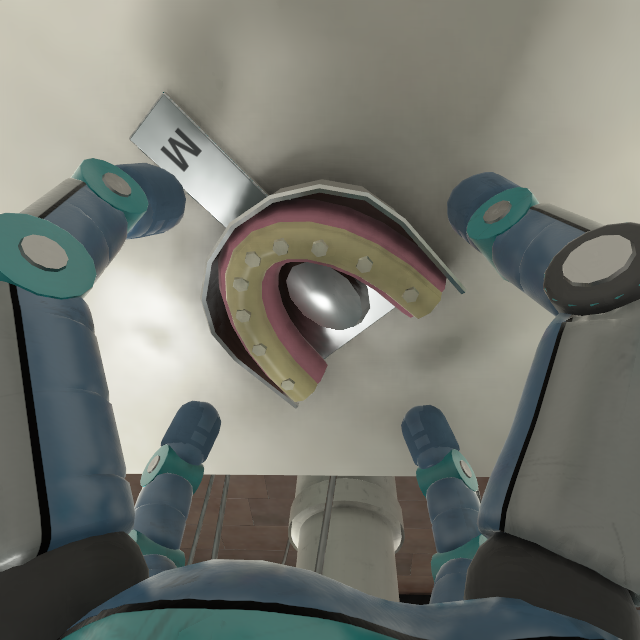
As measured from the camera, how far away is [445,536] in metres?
0.116

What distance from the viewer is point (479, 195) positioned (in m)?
0.090

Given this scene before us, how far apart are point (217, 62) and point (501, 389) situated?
148 mm

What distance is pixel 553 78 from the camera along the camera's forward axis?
11.3 cm

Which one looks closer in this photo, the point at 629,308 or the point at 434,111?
the point at 629,308

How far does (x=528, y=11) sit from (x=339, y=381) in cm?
12.7

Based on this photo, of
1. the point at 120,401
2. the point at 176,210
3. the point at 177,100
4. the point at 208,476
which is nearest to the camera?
the point at 176,210

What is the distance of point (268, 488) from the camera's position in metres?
1.664

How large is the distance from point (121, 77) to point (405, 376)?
0.134 metres

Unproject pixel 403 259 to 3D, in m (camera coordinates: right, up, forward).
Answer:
(0.024, 0.017, 0.122)

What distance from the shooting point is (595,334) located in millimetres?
52

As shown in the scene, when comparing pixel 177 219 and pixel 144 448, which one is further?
pixel 144 448

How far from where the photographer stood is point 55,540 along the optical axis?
0.041 m

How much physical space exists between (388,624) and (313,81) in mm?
121

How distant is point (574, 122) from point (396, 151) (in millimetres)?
48

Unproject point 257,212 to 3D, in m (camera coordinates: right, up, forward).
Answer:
(-0.017, 0.030, 0.119)

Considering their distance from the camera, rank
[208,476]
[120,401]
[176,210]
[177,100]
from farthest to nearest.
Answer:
[208,476] → [120,401] → [177,100] → [176,210]

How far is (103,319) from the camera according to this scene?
0.530ft

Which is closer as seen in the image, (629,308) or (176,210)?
(629,308)

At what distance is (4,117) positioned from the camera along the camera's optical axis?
125 millimetres

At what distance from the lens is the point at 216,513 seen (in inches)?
69.61

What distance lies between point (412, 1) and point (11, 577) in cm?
13.2

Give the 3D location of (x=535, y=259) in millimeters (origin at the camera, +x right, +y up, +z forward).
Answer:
(34, 10, 69)
